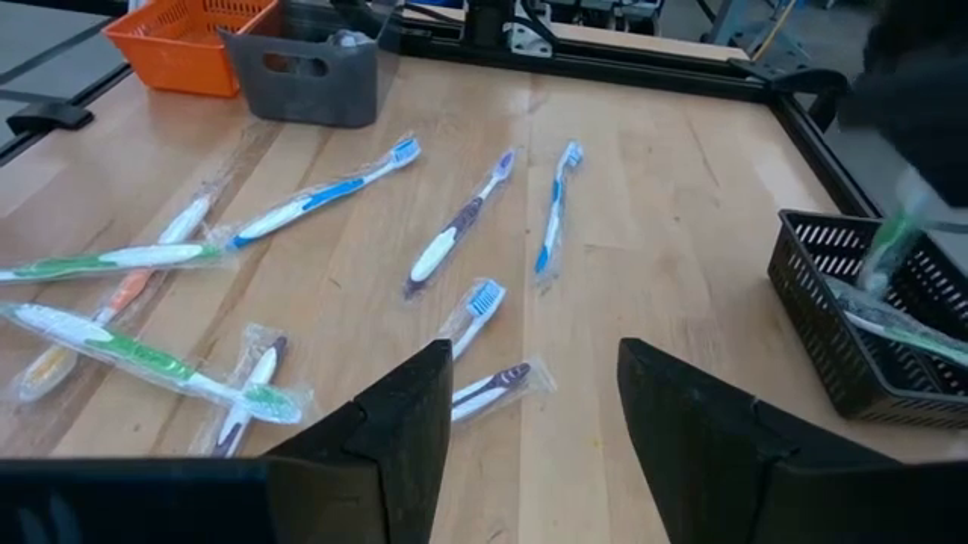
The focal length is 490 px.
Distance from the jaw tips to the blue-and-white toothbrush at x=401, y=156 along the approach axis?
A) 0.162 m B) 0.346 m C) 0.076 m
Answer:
B
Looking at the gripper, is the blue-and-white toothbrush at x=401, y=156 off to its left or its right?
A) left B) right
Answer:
A
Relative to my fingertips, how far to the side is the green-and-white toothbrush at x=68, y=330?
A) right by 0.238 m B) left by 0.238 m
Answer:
B
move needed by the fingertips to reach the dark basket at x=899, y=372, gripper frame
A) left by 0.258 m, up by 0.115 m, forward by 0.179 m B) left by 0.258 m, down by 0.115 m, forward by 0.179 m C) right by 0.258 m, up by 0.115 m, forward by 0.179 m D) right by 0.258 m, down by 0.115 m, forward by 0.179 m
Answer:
D
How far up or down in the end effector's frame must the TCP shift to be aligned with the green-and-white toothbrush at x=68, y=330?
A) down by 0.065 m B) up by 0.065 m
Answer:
A
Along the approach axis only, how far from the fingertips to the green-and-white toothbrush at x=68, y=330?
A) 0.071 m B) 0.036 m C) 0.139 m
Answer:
C
